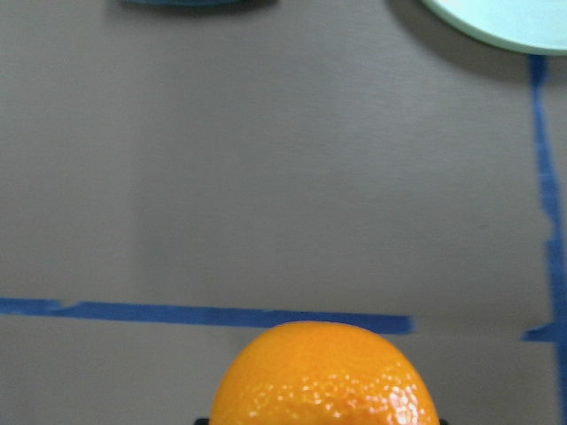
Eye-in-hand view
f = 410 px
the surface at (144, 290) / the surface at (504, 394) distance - 0.19m.
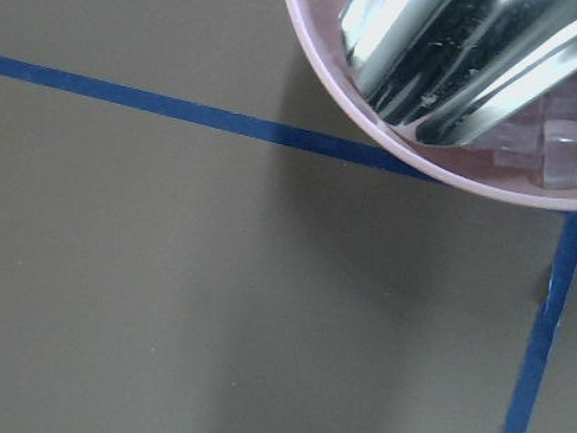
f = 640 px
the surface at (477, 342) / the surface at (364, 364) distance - 0.05m.
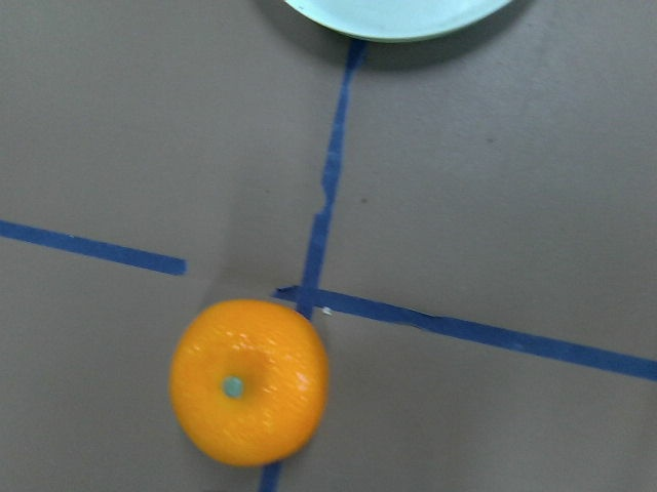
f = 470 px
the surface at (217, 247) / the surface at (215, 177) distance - 0.04m.
